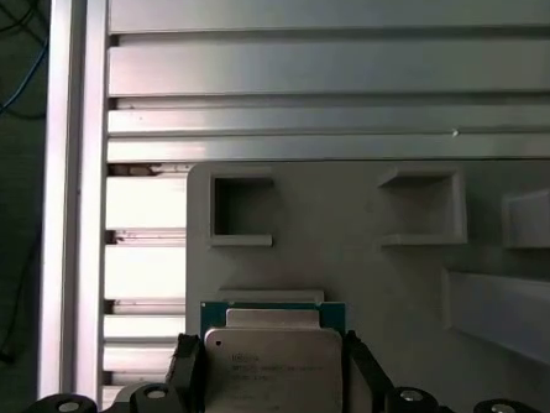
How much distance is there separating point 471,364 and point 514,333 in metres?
0.084

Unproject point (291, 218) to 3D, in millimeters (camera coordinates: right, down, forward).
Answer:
(9, 6, 275)

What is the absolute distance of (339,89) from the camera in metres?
0.289

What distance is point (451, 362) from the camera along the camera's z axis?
27.1 centimetres

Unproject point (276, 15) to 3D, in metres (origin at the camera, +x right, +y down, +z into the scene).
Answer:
(0.001, -0.115, 0.292)

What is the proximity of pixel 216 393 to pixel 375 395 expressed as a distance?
5.2 cm

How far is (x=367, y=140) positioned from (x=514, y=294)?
0.405 feet

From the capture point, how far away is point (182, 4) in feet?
0.956

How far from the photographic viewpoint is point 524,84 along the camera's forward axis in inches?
11.50

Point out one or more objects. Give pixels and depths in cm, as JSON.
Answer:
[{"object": "grey moulded plastic fixture plate", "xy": [407, 282], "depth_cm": 27.4}, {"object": "ribbed aluminium table", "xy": [345, 11], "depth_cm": 29.3}]

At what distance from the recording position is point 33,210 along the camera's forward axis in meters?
1.107

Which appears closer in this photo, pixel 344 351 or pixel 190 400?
pixel 190 400

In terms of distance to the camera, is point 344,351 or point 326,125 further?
point 326,125

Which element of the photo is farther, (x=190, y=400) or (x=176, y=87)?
(x=176, y=87)

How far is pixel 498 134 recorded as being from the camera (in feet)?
0.952

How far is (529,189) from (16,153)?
1132mm

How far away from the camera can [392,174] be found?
9.87 inches

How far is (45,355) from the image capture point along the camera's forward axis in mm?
271
